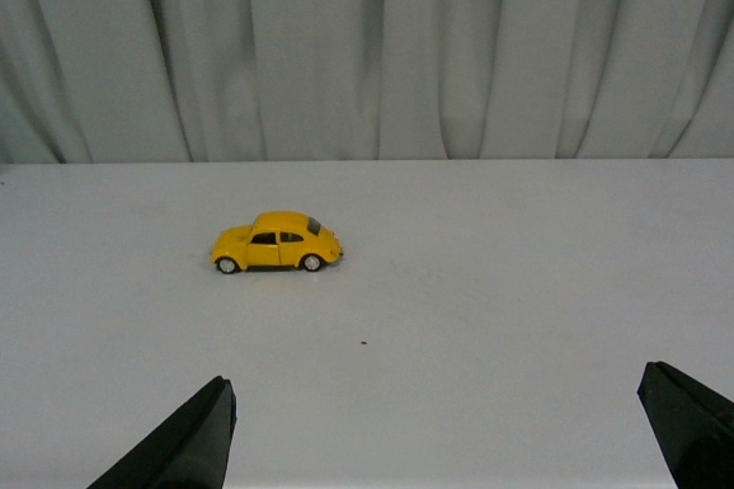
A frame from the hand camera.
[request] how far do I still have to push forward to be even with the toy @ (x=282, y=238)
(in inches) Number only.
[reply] 13.2
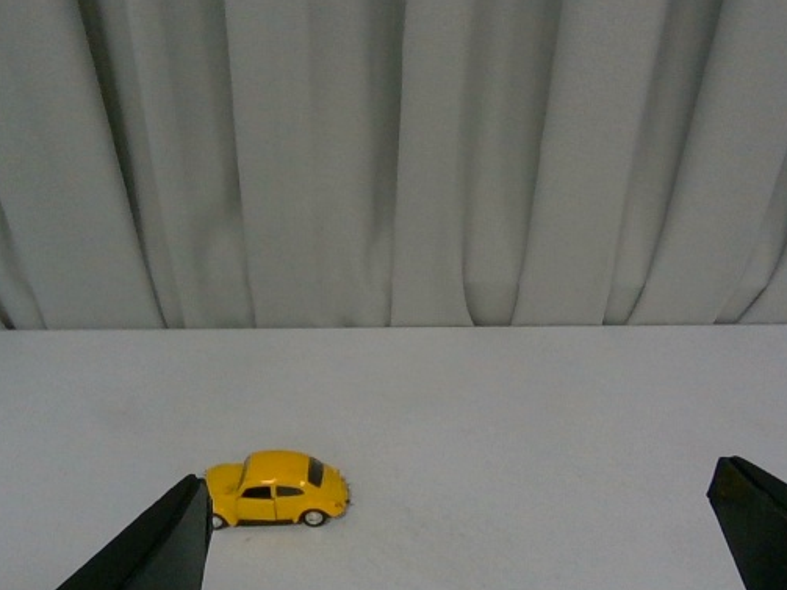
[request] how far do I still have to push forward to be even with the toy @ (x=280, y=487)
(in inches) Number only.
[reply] 8.6
